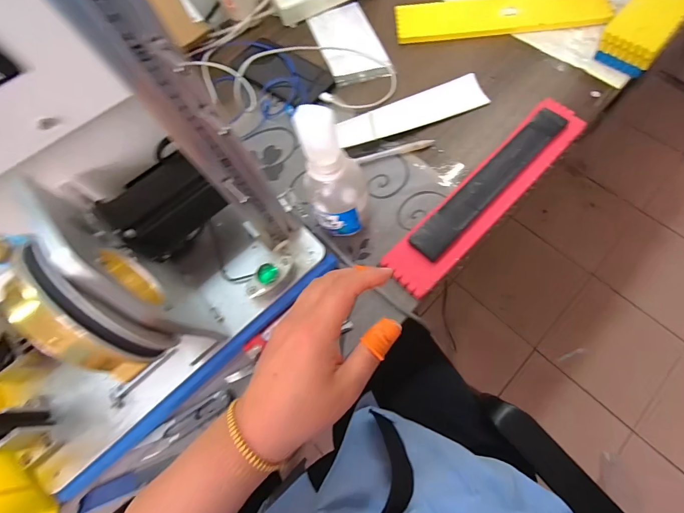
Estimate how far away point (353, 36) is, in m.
0.575
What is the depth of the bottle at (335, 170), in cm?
37.5
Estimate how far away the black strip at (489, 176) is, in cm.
44.7
